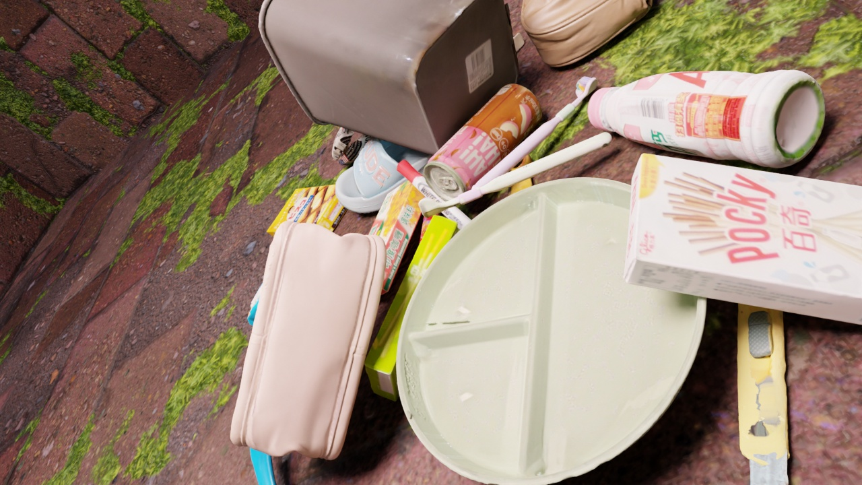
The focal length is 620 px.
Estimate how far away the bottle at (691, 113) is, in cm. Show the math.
Edge pixels: (588, 118), (824, 118)
True size across the view ~ 19.4 cm
Apparent size = 824 - 588 = 236 px
Distance from the camera = focal length * true size / apparent size = 620 * 19.4 / 236 = 51.0 cm
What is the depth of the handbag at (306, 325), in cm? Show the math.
Edge pixels: (324, 227), (273, 456)
True size across the view ~ 22.3 cm
Apparent size = sqrt((324 - 273)**2 + (456 - 227)**2) = 235 px
Distance from the camera = focal length * true size / apparent size = 620 * 22.3 / 235 = 58.8 cm
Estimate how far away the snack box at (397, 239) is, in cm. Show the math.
Edge pixels: (422, 195), (382, 291)
True size across the view ~ 12.1 cm
Apparent size = sqrt((422 - 382)**2 + (291 - 195)**2) = 104 px
Distance from the camera = focal length * true size / apparent size = 620 * 12.1 / 104 = 72.1 cm
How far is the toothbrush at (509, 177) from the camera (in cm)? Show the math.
Edge pixels: (421, 209), (612, 139)
True size across the view ~ 19.2 cm
Apparent size = sqrt((612 - 421)**2 + (209 - 139)**2) = 203 px
Distance from the camera = focal length * true size / apparent size = 620 * 19.2 / 203 = 58.6 cm
